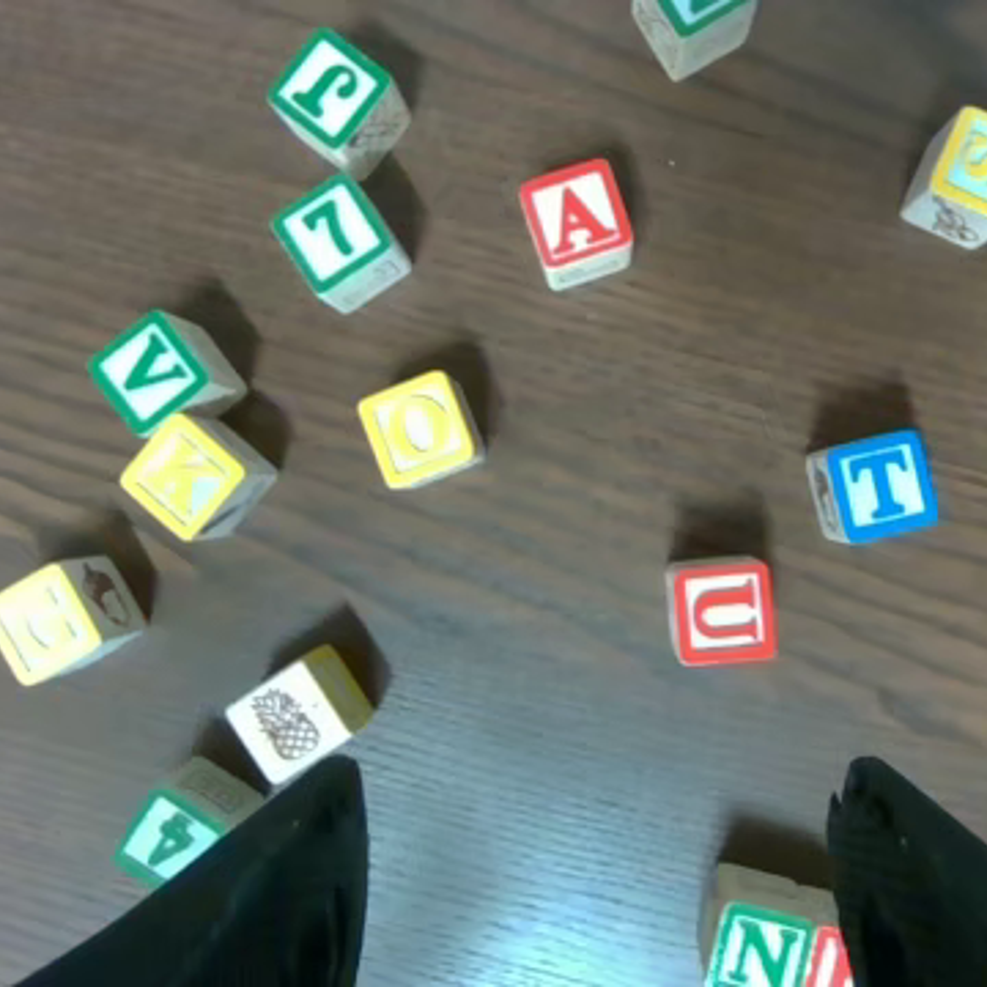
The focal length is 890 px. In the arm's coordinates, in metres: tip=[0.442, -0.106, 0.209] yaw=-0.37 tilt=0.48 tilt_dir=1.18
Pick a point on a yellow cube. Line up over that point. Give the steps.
Yellow cube: at (426, 440)
Going straight down, the gripper lands at: (580, 607)
Gap right in the image ≈ -0.049 m
Gap up in the image ≈ 0.054 m
Image right, in the arm's axes = (cos(yaw), sin(yaw)) = (cos(-0.37), sin(-0.37)) = (0.932, -0.362)
Image up, in the arm's axes = (-sin(yaw), cos(yaw)) = (0.362, 0.932)
Move = gap right × image right + gap up × image up = -0.049 × (0.932, -0.362) + 0.054 × (0.362, 0.932) = (-0.026, 0.068) m
Target = tip + move = (0.442, -0.106) + (-0.026, 0.068) = (0.416, -0.038) m
Distance to move = √((-0.026)² + 0.068²) = 0.073 m
Lined up before the move (within 0.02 m)? 0.073 ≥ 0.02, so no
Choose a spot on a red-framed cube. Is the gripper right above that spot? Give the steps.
Red-framed cube: at (571, 201)
Going straight down, the gripper lands at: (580, 607)
Gap right in the image ≈ -0.005 m
Gap up in the image ≈ 0.129 m
Image right, in the arm's axes = (cos(yaw), sin(yaw)) = (cos(-0.37), sin(-0.37)) = (0.932, -0.362)
Image up, in the arm's axes = (-sin(yaw), cos(yaw)) = (0.362, 0.932)
Move = gap right × image right + gap up × image up = -0.005 × (0.932, -0.362) + 0.129 × (0.362, 0.932) = (0.042, 0.122) m
Target = tip + move = (0.442, -0.106) + (0.042, 0.122) = (0.484, 0.016) m
Distance to move = √(0.042² + 0.122²) = 0.129 m
Lined up (within 0.02 m)? 0.129 ≥ 0.02, so no
